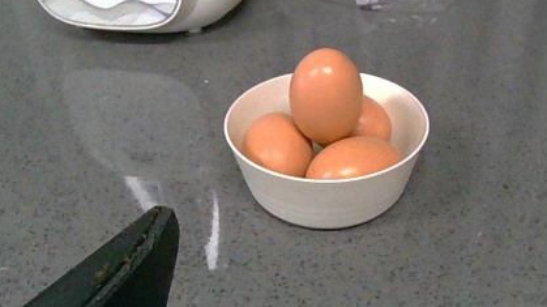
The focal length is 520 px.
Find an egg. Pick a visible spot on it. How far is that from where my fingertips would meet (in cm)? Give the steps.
Where the fingertips would meet: pixel (377, 221), depth ≈ 10.0 cm
Egg: pixel (325, 85), depth ≈ 27.9 cm
Forward = object depth - fingertip depth = 27.9 - 10.0 = 17.9 cm
Right of the fingertips ≈ -1.4 cm
Down from the fingertips ≈ -3.3 cm
Distance = √(forward² + right² + down²) = √(17.9² + (-1.4)² + (-3.3)²) = 18.3 cm
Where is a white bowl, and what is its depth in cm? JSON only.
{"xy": [311, 203], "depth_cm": 26.7}
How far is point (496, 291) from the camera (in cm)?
25.3
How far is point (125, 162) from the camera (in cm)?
34.2
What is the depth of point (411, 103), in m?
0.321
